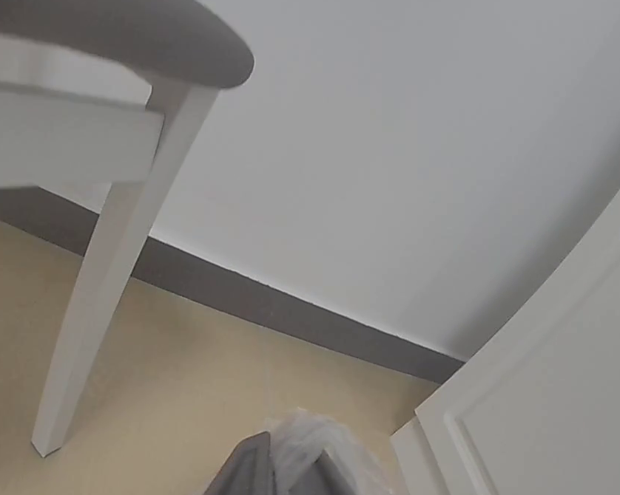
### How far is the spot at 166,366 from where the picture was taken (inches)? No need to be exact. Answer in JSON.
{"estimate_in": 21}

### Find the depth of the spot at 619,340. Use inches. No need to be exact. Answer in JSON.
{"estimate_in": 16}

### Guess how far the spot at 384,108 is from the lens. Use inches. No need to be exact. Answer in JSON.
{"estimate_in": 23}

### How far from the camera would you say the spot at 422,493 is (inches)? No need to be exact. Answer in JSON.
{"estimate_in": 23}

### Of the two, the spot at 274,57 and the spot at 473,170, which one is farther back? Answer in JSON.
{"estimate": "spot at 473,170"}

### Quick one: depth of the spot at 273,233 (inches)? No need to be exact. Answer in JSON.
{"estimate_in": 26}

### How far off is the spot at 473,170 from the spot at 166,366 (inches)? No need to be exact. Answer in JSON.
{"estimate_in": 24}

